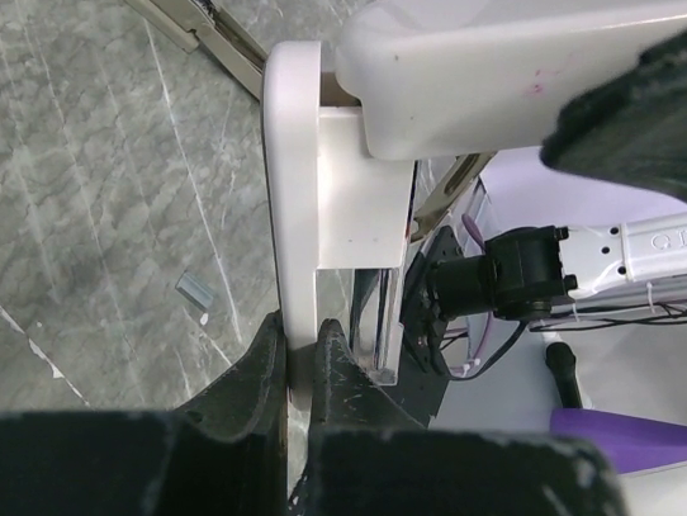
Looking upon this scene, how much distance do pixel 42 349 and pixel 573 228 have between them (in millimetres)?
429

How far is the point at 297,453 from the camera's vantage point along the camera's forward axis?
42 mm

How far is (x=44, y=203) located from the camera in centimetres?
24.1

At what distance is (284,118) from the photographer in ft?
0.276

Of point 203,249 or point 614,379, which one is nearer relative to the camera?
point 203,249

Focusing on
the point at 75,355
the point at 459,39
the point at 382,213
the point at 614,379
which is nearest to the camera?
the point at 459,39

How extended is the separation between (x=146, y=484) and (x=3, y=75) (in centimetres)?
27.7

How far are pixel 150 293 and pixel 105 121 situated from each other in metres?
0.101

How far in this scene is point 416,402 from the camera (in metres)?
0.483

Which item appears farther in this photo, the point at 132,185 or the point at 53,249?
the point at 132,185

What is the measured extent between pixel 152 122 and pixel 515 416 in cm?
63.1

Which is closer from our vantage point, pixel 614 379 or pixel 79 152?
pixel 79 152

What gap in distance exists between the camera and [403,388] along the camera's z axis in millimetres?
470

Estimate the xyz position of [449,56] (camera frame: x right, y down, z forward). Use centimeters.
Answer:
(1.6, -3.1, 7.6)

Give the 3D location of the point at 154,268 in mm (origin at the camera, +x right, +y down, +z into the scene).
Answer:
(-110, 6, 284)

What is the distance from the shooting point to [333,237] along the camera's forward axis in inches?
4.08

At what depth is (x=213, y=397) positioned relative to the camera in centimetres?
8.5

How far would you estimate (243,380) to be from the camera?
93 mm

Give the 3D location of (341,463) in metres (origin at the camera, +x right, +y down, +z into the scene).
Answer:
(0.000, 0.013, 0.032)

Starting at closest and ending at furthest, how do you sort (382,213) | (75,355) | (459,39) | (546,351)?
1. (459,39)
2. (382,213)
3. (75,355)
4. (546,351)

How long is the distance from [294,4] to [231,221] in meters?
0.246

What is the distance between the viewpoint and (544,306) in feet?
1.547

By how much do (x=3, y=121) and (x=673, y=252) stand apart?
0.476m
